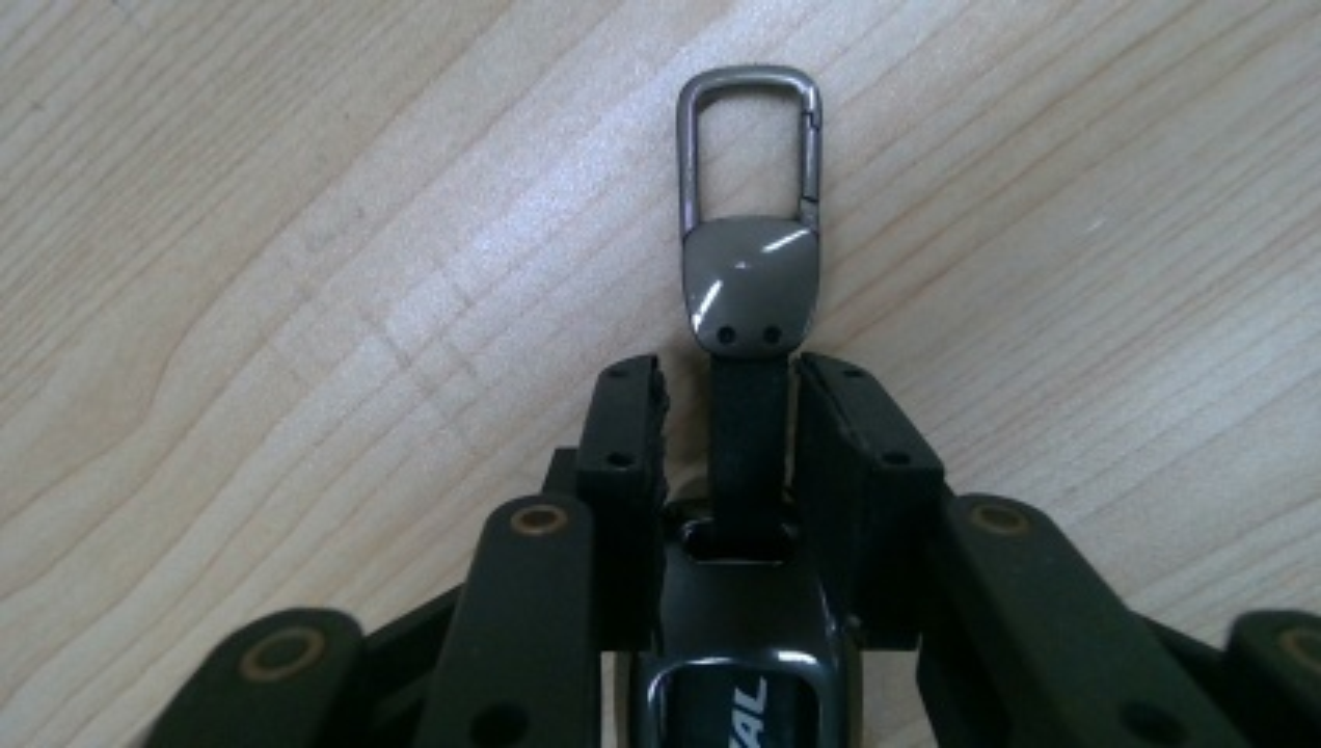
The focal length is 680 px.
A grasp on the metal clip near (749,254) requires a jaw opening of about 0.8 inches.
